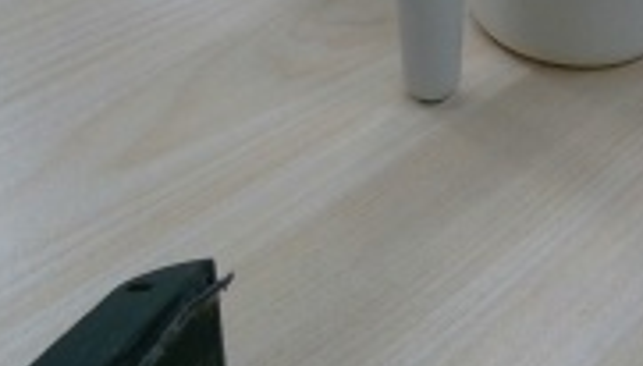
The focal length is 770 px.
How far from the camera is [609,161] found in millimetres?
209

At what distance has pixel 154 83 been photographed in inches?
10.01

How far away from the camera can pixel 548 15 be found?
0.230 m

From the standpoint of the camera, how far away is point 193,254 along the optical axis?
19.9 cm

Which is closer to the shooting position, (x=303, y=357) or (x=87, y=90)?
(x=303, y=357)

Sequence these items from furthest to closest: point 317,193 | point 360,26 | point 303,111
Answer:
1. point 360,26
2. point 303,111
3. point 317,193

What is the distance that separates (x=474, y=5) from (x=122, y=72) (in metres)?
0.114

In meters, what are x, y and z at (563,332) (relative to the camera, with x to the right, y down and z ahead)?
(0.055, 0.034, 0.169)

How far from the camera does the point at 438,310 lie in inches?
6.99

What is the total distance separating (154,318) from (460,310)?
4.05 inches

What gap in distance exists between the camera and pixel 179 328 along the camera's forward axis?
3.52 inches

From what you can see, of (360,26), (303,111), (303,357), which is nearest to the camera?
(303,357)

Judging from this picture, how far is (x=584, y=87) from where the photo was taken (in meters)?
0.234

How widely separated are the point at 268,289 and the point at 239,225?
0.078 ft

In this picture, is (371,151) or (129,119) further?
(129,119)

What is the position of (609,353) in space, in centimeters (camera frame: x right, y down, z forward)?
(6.4, 3.8, 16.3)

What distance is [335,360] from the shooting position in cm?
17.0

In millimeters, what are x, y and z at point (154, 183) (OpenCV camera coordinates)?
(-44, 0, 220)

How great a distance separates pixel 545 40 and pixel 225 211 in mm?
111

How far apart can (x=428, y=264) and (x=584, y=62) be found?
0.310 ft

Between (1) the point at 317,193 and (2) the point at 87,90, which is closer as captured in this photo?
(1) the point at 317,193

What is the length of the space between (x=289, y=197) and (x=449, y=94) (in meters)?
0.060

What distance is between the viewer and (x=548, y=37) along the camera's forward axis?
234 millimetres
